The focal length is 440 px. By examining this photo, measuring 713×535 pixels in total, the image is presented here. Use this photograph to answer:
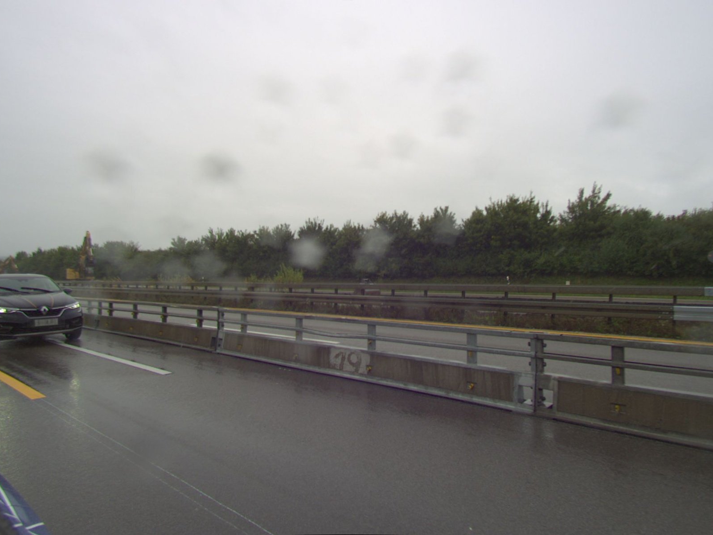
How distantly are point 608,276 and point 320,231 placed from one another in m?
31.5

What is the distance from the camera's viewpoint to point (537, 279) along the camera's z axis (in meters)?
36.6

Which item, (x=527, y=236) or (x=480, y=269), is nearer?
(x=527, y=236)

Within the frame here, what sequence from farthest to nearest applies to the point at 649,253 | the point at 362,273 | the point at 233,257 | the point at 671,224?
the point at 233,257 → the point at 362,273 → the point at 671,224 → the point at 649,253

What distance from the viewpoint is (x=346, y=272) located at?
165 feet

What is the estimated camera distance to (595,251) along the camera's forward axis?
34.9 metres

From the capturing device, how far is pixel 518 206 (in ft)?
128

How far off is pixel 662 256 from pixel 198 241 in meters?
62.6

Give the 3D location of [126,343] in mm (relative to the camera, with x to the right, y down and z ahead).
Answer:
(-5749, 1854, 11029)

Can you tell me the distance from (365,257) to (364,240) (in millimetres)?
1780

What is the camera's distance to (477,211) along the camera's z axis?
42.6 metres

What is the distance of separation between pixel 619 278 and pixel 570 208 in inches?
264

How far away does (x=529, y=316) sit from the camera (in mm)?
13337

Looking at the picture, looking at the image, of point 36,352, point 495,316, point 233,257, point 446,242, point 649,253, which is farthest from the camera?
point 233,257

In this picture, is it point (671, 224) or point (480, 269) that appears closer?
point (671, 224)

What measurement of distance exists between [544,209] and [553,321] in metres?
29.2

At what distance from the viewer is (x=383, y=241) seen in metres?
46.4

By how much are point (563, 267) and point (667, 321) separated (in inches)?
1092

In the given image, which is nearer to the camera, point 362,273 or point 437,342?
point 437,342

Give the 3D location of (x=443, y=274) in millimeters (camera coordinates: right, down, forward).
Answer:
(8204, 675, 42287)

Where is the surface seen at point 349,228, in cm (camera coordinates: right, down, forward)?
(-88, -446, 5249)

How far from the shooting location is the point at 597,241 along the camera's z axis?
3451 centimetres

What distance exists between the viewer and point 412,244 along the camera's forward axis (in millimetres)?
45170
